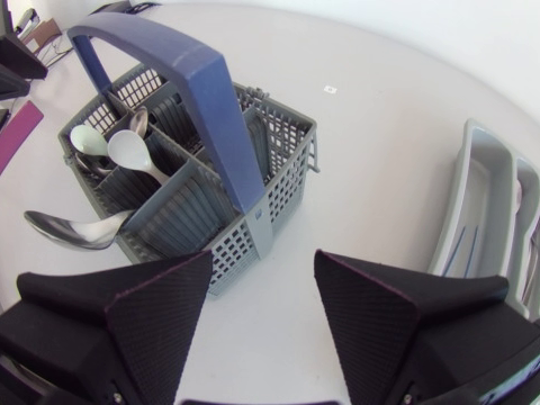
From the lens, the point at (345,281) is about 8.6 centimetres away.
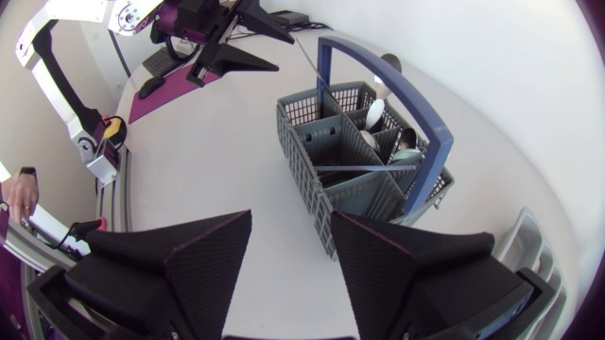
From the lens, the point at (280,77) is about 58.1 centimetres away.
